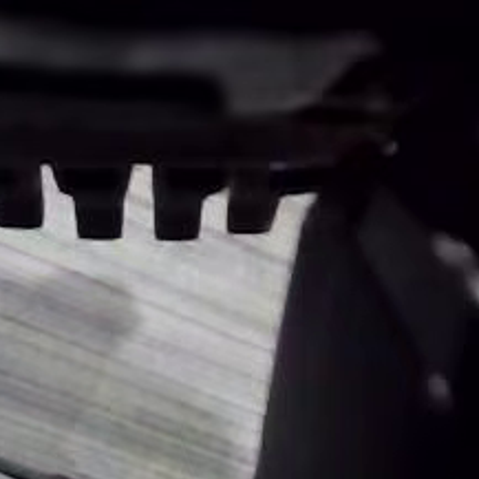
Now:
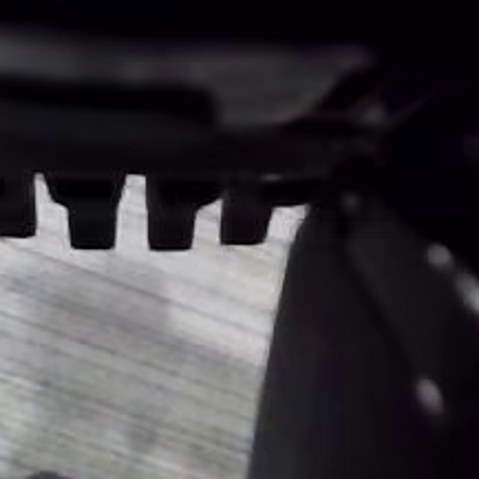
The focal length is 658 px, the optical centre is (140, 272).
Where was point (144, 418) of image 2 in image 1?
[69, 396]
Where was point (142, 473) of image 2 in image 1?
[64, 449]
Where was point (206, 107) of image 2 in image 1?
on the gripper
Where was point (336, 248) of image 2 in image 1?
on the gripper
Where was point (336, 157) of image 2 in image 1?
on the gripper
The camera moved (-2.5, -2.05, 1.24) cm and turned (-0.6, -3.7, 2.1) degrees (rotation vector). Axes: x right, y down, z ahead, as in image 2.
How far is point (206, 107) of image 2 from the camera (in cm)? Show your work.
Same point in image 1: it moves with the camera, so can't triangulate
Depth by eye ~ 6.0 cm
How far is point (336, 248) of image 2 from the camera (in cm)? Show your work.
Same point in image 1: it moves with the camera, so can't triangulate
Depth by eye ~ 5.9 cm
